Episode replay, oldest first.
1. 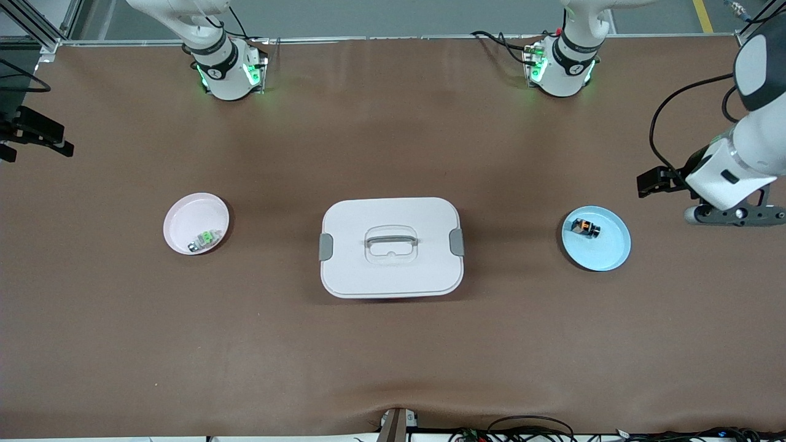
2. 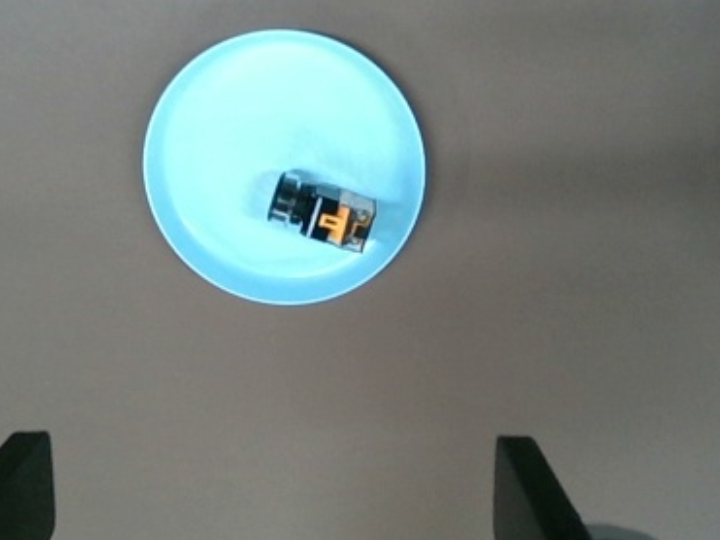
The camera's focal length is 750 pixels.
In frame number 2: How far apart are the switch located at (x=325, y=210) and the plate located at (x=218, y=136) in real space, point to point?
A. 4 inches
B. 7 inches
A

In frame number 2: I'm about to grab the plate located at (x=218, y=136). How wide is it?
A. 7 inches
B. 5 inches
A

